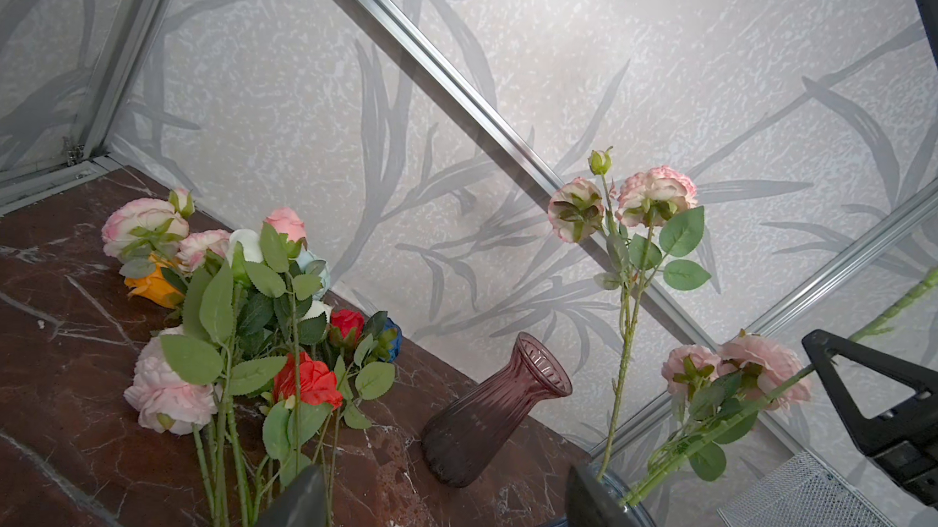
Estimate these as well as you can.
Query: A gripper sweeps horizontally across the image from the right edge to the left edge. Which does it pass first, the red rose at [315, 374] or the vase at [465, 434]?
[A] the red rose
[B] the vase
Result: [B]
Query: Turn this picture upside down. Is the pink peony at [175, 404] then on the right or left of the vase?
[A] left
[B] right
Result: [B]
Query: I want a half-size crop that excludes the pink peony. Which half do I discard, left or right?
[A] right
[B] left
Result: [B]
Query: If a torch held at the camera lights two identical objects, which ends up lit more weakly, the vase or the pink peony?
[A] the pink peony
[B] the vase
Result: [B]
